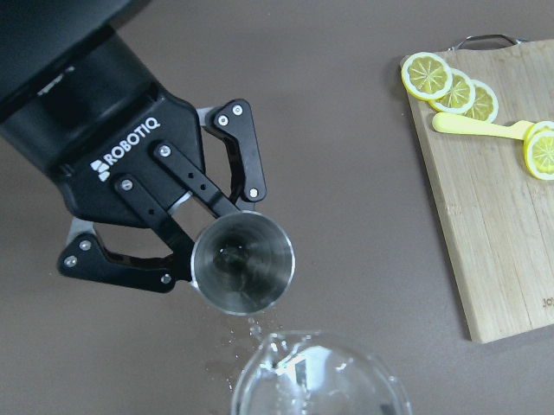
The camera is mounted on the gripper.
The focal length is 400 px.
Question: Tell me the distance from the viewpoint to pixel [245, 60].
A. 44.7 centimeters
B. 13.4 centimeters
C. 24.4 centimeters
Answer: A

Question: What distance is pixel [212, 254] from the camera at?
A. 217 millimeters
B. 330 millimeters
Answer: A

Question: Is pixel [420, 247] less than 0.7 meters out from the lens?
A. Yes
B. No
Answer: A

